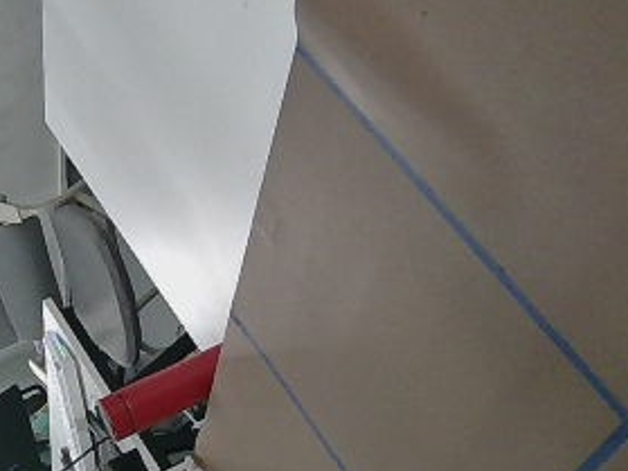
Q: Which is the closer of the two, the spot at (x=266, y=411) or the spot at (x=226, y=469)?
A: The spot at (x=266, y=411)
Q: If I'm looking through this camera, how far away is the spot at (x=239, y=404)?
A: Approx. 1.3m
Q: If you measured straight from the spot at (x=172, y=217) to the spot at (x=199, y=122) with a ruler, what would you get?
A: Approx. 0.2m
Q: Is it the case that the spot at (x=482, y=183) lies farther from the camera than the spot at (x=172, y=217)? (yes/no)
A: No
Q: what is distance of the spot at (x=199, y=122) to the camera
A: Approx. 1.3m
Q: Estimate how far from the lens the spot at (x=248, y=400) is.
A: Approx. 1.2m
Q: How much is the distance from the spot at (x=248, y=400) to the spot at (x=226, y=469)?
A: Approx. 0.2m
Q: How far from the spot at (x=482, y=183) is the spot at (x=266, y=411)?
A: Approx. 0.5m
